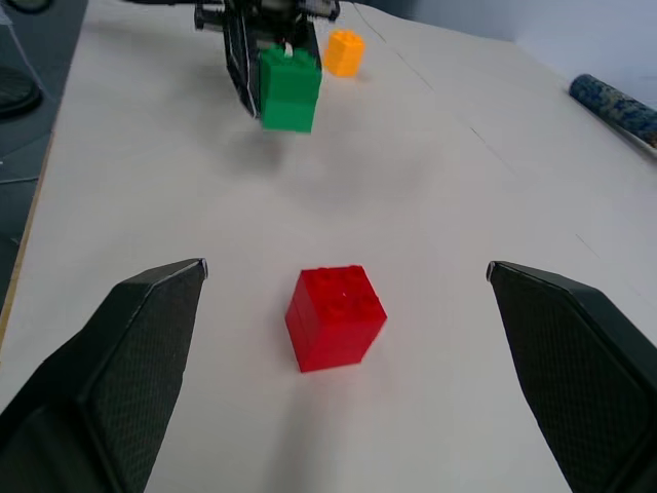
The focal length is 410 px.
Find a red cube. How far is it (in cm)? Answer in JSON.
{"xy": [335, 315], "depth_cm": 16.5}
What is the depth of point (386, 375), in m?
0.194
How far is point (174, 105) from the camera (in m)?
0.306
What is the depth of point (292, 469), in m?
0.156
